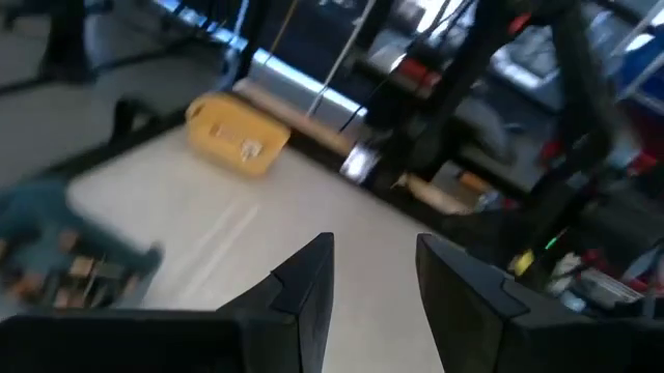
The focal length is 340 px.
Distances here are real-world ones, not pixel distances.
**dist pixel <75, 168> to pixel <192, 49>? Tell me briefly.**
Straight-line distance, pixel <75, 168> to pixel <192, 49>: 116.0 in.

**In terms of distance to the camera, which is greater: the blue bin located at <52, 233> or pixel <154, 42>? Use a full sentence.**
Seen from the camera, of the blue bin located at <52, 233> and pixel <154, 42> the further one is pixel <154, 42>.

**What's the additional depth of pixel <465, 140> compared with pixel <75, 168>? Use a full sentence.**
In this image, pixel <465, 140> is behind pixel <75, 168> by roughly 23.3 in.

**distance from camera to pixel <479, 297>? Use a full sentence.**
The scene depth at pixel <479, 297> is 2.5 in.

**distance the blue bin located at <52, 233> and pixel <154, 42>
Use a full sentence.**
Pixel <154, 42> lies at a distance from the blue bin located at <52, 233> of about 114.3 in.

